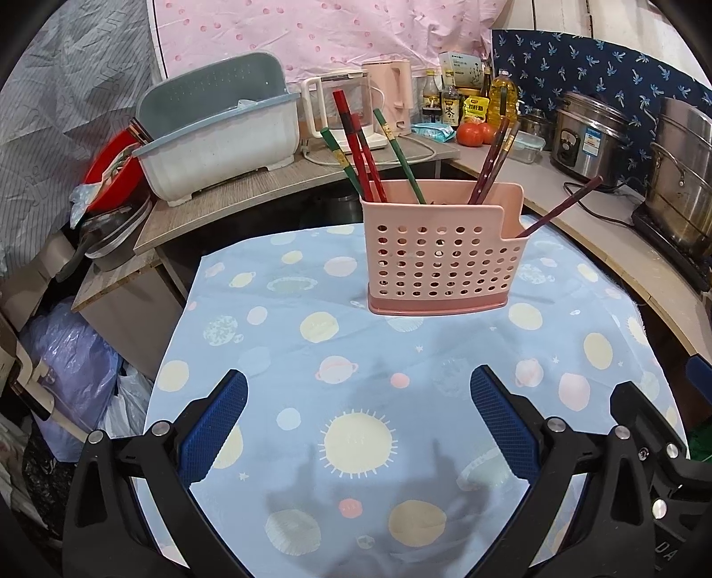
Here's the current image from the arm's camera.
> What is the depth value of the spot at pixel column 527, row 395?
About 22.9 cm.
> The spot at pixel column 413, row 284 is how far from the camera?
Somewhere near 29.8 cm.
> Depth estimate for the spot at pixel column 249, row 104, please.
Maybe 44.1 cm.
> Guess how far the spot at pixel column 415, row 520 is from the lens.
Approximately 16.1 cm.
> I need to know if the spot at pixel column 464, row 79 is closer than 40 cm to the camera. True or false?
false
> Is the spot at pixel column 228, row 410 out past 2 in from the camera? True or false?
true
